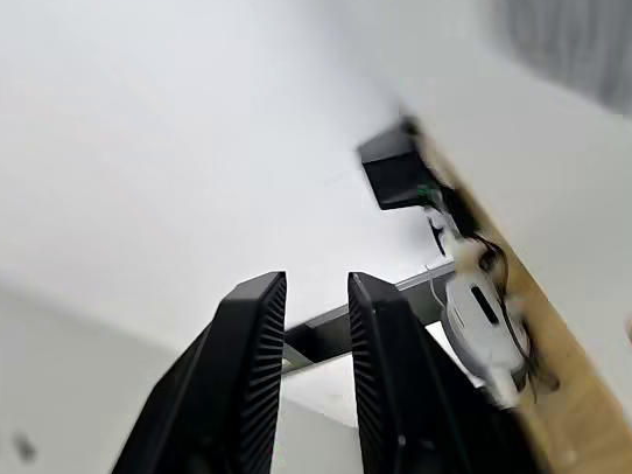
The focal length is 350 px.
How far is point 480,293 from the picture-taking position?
0.571m

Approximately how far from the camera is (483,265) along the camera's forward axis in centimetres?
57.1

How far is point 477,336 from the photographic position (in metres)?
0.538

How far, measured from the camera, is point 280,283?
86 millimetres

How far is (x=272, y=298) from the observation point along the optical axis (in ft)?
0.255

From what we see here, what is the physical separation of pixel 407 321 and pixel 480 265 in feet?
1.884

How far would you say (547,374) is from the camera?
1.768ft

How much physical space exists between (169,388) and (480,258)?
589mm

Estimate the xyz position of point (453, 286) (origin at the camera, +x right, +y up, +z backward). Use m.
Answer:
(0.242, -0.088, -0.610)

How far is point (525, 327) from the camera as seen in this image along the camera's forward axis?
530mm

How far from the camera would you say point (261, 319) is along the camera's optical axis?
0.070 meters

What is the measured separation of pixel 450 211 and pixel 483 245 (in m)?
0.078

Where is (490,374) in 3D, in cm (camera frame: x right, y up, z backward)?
(27.3, -21.5, -53.0)

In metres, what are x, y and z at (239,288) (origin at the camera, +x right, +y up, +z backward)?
(-0.017, -0.012, -0.079)

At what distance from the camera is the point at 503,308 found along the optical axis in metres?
0.544

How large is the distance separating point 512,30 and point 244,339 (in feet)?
0.872
